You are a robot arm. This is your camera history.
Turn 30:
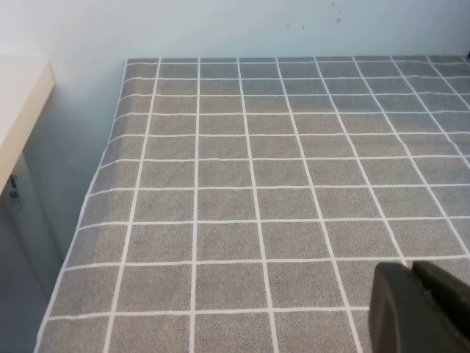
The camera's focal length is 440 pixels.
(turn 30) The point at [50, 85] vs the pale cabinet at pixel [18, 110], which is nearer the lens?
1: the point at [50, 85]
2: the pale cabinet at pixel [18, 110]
2
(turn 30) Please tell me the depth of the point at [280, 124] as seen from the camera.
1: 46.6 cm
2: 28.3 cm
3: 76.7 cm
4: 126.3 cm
1
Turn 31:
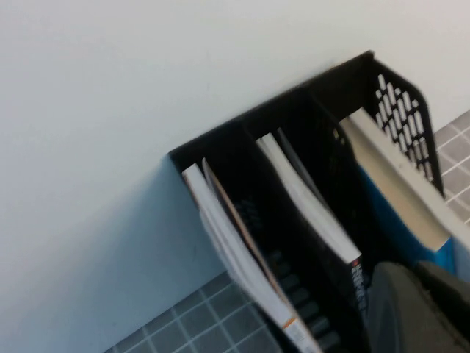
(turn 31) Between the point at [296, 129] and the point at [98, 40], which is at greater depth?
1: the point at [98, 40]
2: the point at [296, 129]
2
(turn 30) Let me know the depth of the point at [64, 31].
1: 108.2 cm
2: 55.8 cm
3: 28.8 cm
2
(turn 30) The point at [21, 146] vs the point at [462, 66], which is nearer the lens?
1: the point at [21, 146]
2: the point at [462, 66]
1
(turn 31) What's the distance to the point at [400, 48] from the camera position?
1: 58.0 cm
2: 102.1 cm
1
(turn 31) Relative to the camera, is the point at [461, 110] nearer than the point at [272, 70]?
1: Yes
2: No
2
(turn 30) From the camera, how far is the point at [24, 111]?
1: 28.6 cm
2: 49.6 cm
2
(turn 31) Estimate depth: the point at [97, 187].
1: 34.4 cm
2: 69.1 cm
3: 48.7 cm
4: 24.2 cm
3
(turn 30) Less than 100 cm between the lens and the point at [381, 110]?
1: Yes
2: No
1
